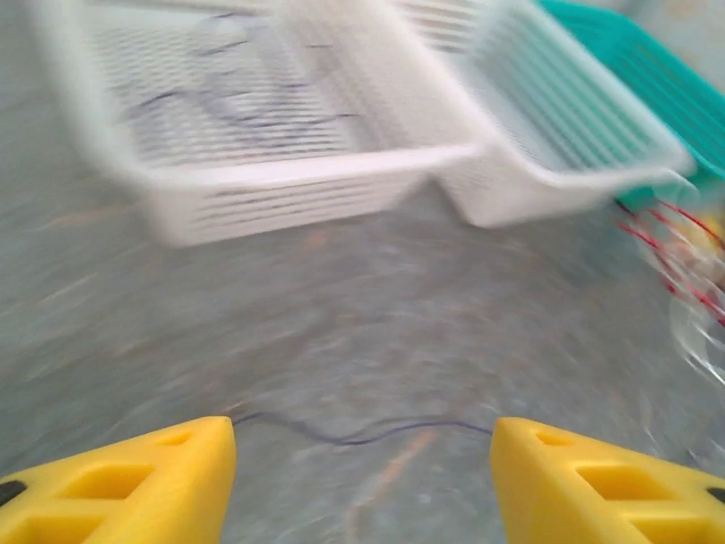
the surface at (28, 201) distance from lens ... 11 in
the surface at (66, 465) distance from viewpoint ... 3 in
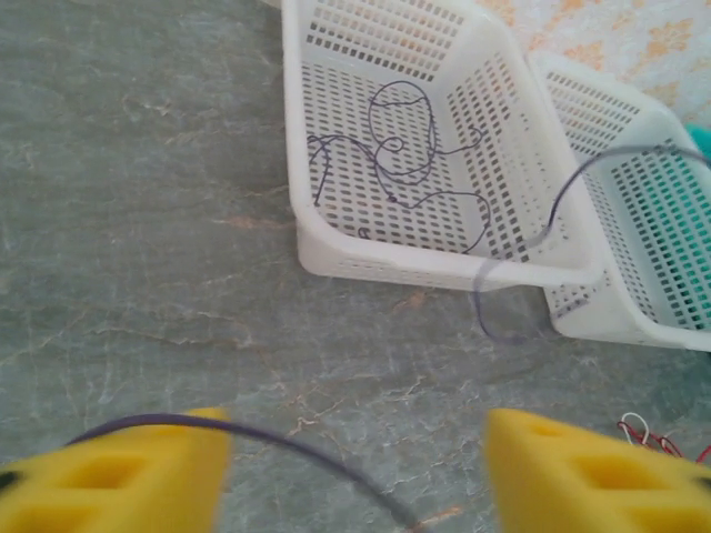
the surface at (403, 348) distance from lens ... 14 in
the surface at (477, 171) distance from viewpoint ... 18 in
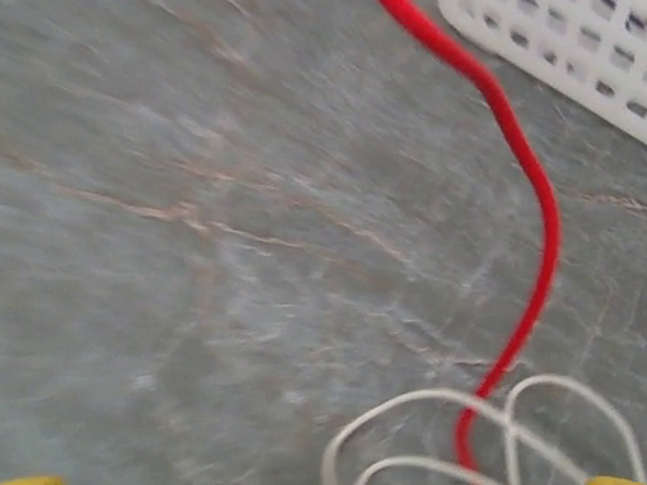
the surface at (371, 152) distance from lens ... 8 in
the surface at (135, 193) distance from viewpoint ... 7 in
